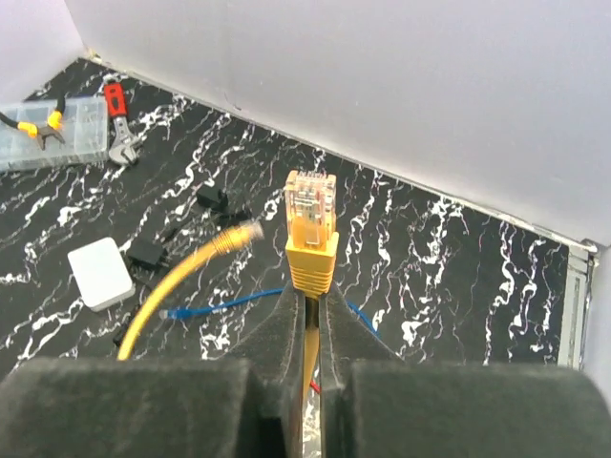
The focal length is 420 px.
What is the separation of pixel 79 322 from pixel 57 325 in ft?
0.10

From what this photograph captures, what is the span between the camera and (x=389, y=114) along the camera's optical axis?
728 mm

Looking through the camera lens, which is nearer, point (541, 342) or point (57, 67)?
point (541, 342)

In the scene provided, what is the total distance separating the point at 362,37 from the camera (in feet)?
2.09

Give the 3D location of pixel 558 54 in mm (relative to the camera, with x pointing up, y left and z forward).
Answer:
(232, -336, 537)

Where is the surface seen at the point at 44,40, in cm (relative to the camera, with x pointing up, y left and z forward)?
(38.9, 53.8, 86.7)

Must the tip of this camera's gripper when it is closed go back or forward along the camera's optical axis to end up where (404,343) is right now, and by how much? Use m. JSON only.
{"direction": "forward", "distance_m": 0.488}

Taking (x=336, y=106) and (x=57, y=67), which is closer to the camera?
(x=336, y=106)

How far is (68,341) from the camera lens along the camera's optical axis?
1.981ft

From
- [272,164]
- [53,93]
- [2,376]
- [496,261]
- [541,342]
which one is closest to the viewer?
[2,376]

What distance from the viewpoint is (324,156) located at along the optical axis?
831 mm

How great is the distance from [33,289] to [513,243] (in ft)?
2.66

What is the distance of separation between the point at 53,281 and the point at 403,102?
633 mm

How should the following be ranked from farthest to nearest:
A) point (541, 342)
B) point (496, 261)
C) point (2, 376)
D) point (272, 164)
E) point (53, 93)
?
point (53, 93), point (272, 164), point (496, 261), point (541, 342), point (2, 376)

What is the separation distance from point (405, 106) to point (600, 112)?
28.5 centimetres

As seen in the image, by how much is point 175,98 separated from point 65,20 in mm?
285

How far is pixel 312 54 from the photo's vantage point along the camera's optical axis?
70.1 cm

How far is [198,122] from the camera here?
0.85 m

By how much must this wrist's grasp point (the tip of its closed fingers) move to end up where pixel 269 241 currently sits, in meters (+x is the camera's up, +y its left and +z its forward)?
(-0.003, 0.058, 0.568)

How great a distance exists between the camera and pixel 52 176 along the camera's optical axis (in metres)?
0.75

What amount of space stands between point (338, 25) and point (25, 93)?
663 millimetres

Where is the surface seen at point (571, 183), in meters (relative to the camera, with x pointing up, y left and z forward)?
(0.077, -0.449, 0.681)

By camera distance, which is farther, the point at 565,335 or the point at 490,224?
the point at 490,224

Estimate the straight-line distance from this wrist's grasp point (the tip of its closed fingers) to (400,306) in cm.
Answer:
55.5

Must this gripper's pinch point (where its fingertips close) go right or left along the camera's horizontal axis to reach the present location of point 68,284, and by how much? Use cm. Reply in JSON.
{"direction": "left", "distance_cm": 36.5}

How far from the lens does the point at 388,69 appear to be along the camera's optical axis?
0.66m

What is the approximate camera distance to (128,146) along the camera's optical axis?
0.79 metres
